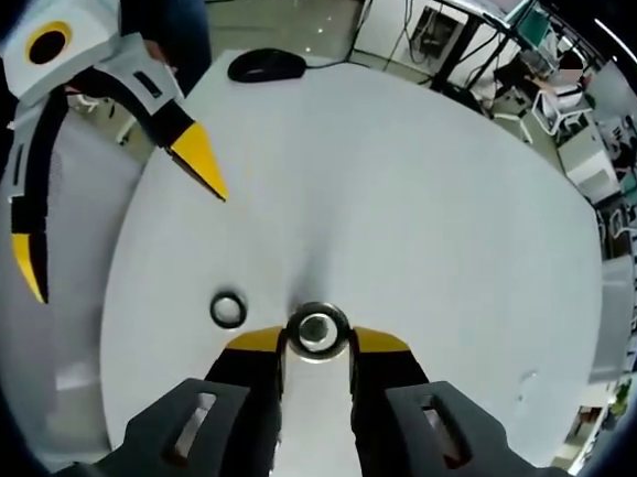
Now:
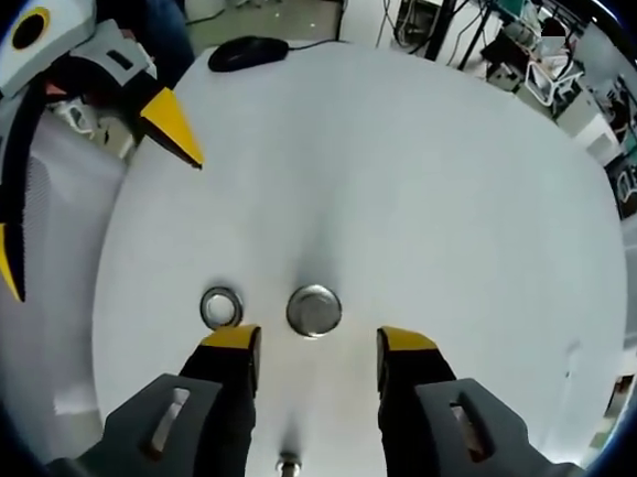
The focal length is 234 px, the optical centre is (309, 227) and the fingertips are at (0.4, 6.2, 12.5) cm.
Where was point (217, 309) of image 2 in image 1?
[226, 311]
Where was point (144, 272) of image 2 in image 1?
[158, 272]
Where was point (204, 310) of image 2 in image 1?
[214, 311]
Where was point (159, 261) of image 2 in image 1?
[172, 264]
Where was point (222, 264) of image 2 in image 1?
[231, 273]
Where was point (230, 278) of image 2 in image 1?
[238, 284]
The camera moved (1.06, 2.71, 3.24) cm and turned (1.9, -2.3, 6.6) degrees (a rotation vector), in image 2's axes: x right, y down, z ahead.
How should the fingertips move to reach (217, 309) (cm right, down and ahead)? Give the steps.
Same point in image 1: (226, 311)
Lens distortion: significant, but it mostly cancels in the depth
Corrected for the turn = (226, 311) rotated by (-1.9, 2.3, -6.6) degrees = (246, 327)
Shift in x = 246 - 217 = 29 px
Pixels from centre = 246 - 309 = -63 px
Depth = (focal length × move right - pixels from centre × move ahead) / shift = (234 × 1.06 - (-63) × 3.24) / 29 = (248.04 - (-204.12)) / 29 = 452.16 / 29 = 15.6 cm
Right of the camera ≈ -6.8 cm
Down from the camera ≈ 6.1 cm
Offset = (right, down, depth) - fingertips = (-6.8, 6.1, 15.6) - (0.4, 6.2, 12.5) = (-7.2, -0.1, 3.1) cm
If I closed now, would that point be between the fingertips? no
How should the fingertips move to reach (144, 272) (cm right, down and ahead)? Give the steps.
Same point in image 1: (158, 272)
Lens distortion: too large to triangulate
Depth ≈ 16.7 cm
Right of the camera ≈ -14.6 cm
Down from the camera ≈ 4.0 cm
Offset = (right, down, depth) - fingertips = (-14.6, 4.0, 16.7) - (0.4, 6.2, 12.5) = (-15.0, -2.2, 4.2) cm
If I closed now, would that point be between the fingertips? no
